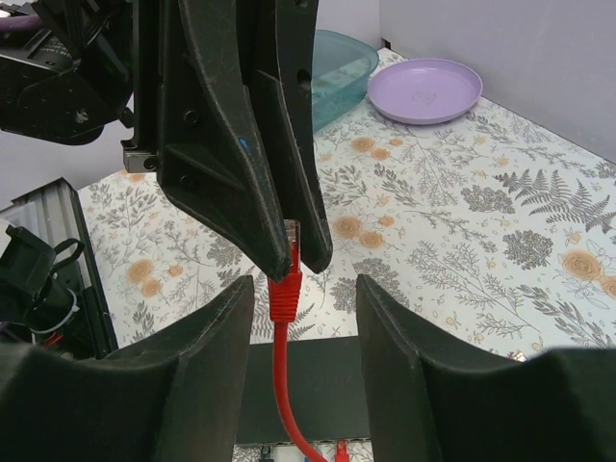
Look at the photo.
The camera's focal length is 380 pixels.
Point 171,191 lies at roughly 173 mm from the camera.
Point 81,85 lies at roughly 215 mm from the camera.
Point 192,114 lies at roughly 161 mm from the camera.
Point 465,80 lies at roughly 686 mm from the camera.
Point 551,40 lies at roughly 549 mm from the camera.
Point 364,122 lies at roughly 680 mm from the camera.
